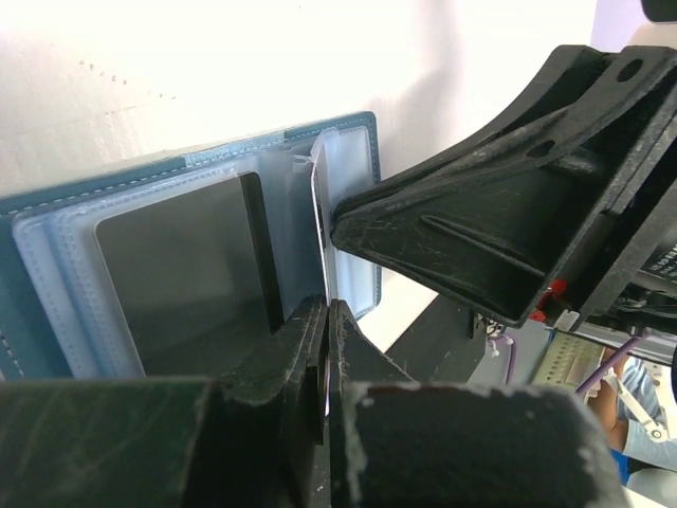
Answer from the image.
end effector tip to the card holder @ <86, 311> distance ... 76 mm
